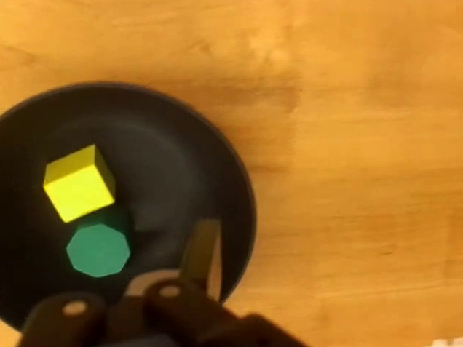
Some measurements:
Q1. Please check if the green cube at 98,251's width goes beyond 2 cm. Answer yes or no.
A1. Yes

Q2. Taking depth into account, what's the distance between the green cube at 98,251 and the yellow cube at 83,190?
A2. Around 4.5 cm

